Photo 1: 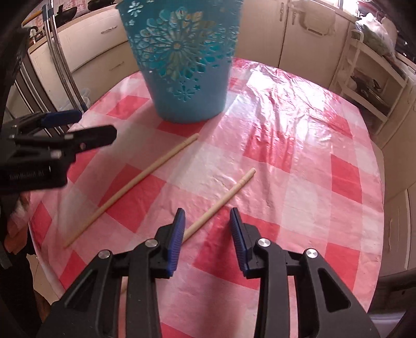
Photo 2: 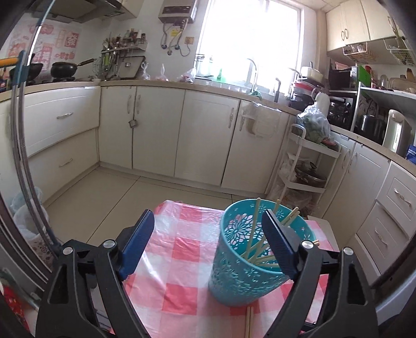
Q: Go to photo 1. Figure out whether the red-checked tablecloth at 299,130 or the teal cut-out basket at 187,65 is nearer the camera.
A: the teal cut-out basket
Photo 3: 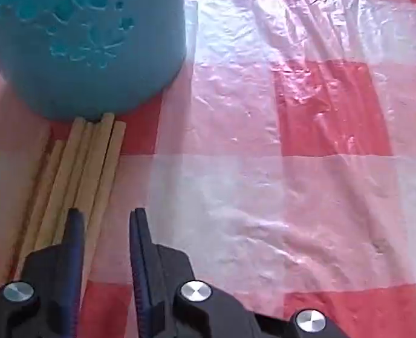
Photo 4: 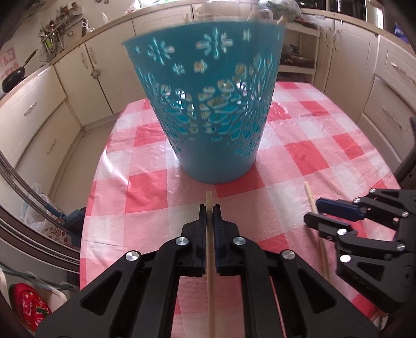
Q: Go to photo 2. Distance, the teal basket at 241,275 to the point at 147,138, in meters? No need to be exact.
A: around 1.15 metres
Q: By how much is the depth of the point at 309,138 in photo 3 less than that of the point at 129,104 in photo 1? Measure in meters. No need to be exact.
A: 0.06 metres
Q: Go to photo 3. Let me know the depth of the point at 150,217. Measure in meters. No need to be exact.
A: around 0.15 metres
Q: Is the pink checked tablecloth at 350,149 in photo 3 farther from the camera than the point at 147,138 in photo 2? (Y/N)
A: N
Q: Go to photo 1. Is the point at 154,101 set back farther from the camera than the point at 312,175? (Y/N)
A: Y
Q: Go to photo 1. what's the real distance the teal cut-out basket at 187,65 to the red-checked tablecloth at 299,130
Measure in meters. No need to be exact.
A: around 0.16 metres
